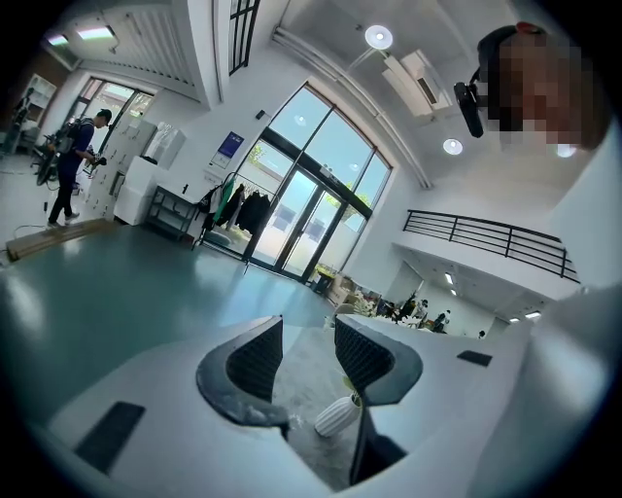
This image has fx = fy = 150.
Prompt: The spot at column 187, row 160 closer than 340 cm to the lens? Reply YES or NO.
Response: YES.

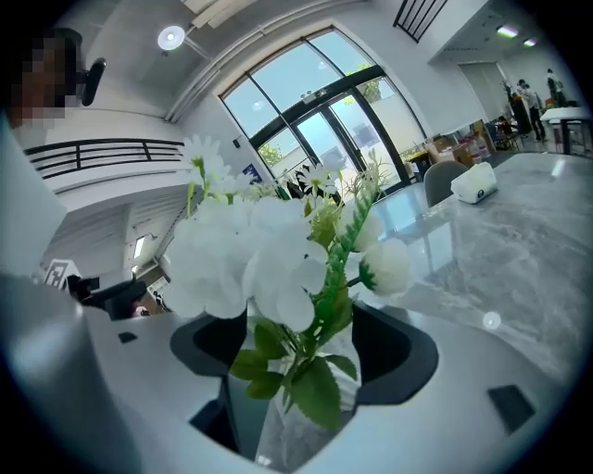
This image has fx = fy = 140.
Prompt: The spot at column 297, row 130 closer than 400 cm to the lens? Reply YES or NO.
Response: YES.

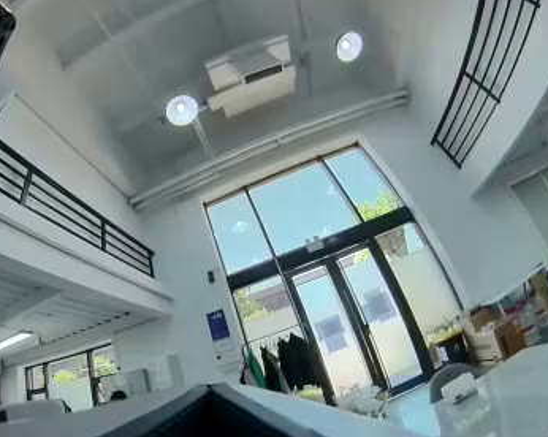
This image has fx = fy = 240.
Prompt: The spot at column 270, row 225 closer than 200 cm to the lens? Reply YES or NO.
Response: NO.

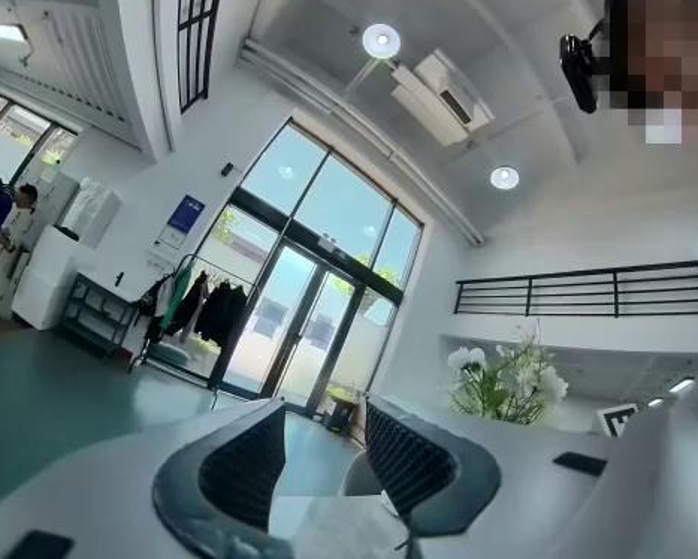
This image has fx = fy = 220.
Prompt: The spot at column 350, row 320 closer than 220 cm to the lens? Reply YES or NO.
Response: NO.

